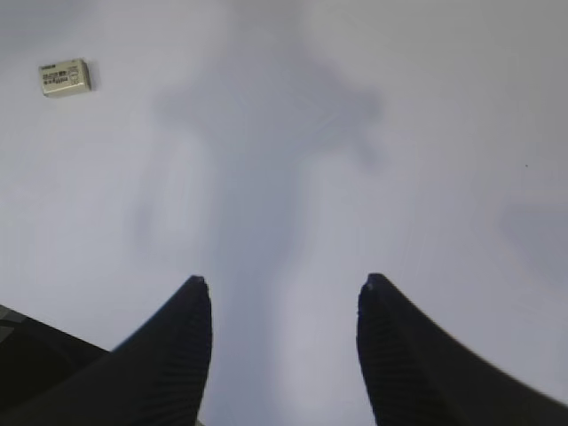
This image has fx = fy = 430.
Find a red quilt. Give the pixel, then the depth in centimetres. Not in this picture
Does the eraser sit beyond the 20 cm mark from the camera? Yes or no? Yes
